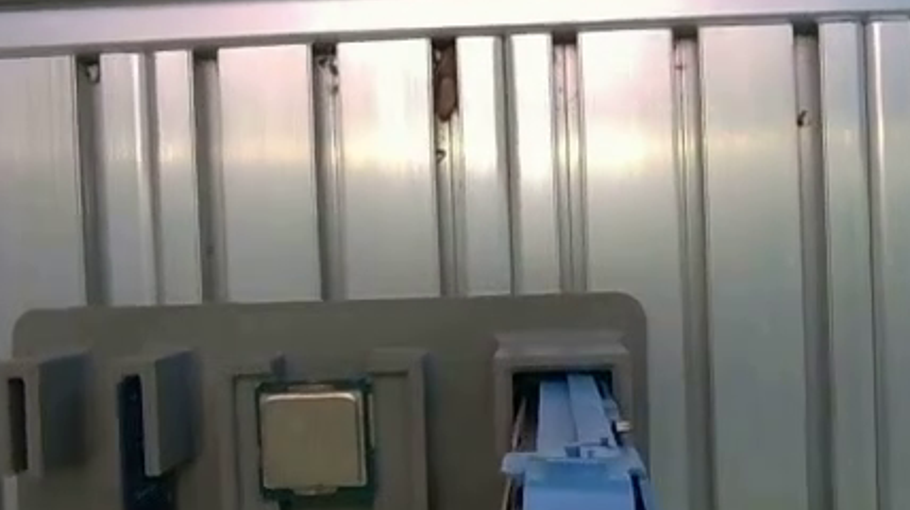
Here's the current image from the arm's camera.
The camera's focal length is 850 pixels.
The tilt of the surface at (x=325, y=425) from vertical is 89°.
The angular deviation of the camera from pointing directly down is 6°.
